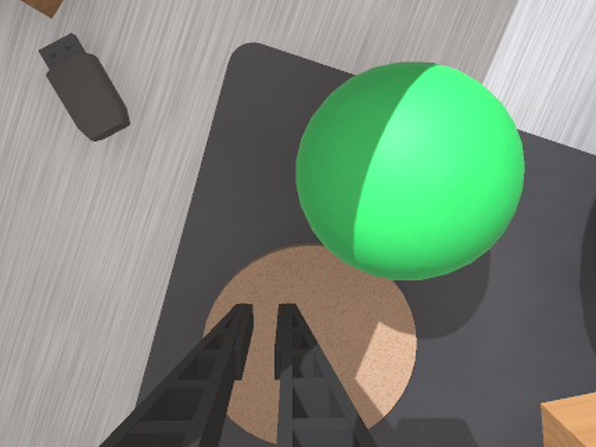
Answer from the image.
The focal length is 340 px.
- In 3D, how far are the fingertips from the coaster @ (x=341, y=322) (mm)?
- Approx. 38mm
- Given the gripper's current pointing direction, how far ahead of the fingertips is the plug @ (x=85, y=89) (mm)?
- Approx. 11mm
- How far am I from the ball @ (x=410, y=171), measured at the fingertips (mm)?
- Approx. 78mm
- For alignment with the spot at (x=140, y=381), would you move the gripper left or right?
- Left
- How far must you still advance to be level with the spot at (x=140, y=381) (mm)?
- Approx. 23mm
- Do we move right or left to line up with the plug @ (x=85, y=89)?
- Left
- In the robot's wrist image, does the tool tip move up or down to aim at the plug @ (x=85, y=89)?
- Up
